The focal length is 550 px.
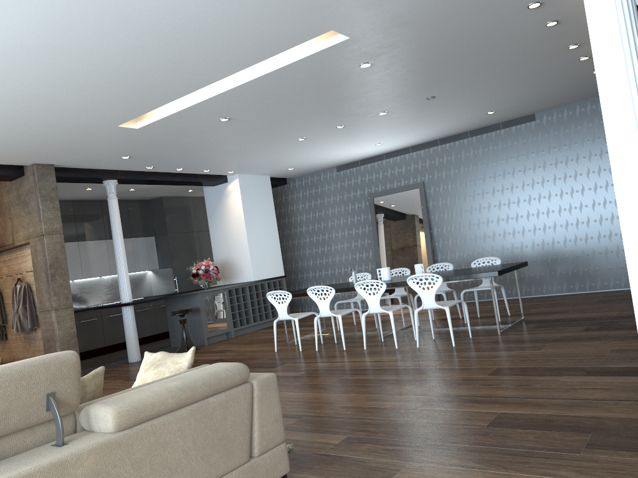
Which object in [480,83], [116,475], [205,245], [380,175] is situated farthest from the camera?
[205,245]

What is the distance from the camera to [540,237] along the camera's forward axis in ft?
29.9

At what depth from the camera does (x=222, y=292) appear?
9838 mm

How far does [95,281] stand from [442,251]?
272 inches

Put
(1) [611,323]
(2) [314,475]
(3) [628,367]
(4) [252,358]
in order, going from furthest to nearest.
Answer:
(4) [252,358]
(1) [611,323]
(3) [628,367]
(2) [314,475]

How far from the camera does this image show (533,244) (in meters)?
9.18

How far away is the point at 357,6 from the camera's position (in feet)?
13.6

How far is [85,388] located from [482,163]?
27.4 feet

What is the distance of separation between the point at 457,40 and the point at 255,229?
248 inches

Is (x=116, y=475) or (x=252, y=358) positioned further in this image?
(x=252, y=358)

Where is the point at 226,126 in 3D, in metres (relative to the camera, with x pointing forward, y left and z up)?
(7.00, 1.17, 1.42)

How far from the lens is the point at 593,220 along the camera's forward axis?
8.63m

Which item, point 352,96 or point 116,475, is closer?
point 116,475

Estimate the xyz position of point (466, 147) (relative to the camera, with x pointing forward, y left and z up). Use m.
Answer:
(9.75, -2.61, 1.61)

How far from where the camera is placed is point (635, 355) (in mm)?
4512

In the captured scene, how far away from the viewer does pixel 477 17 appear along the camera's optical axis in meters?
4.70

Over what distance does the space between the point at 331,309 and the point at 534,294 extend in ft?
13.7

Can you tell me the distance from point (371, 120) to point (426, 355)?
11.7 ft

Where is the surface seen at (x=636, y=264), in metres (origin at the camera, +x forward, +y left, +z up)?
(1.96, -1.13, -0.09)

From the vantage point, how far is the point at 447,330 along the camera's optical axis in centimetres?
713

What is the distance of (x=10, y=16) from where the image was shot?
3.54 metres

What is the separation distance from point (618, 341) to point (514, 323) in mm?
1726

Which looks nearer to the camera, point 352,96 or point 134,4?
point 134,4
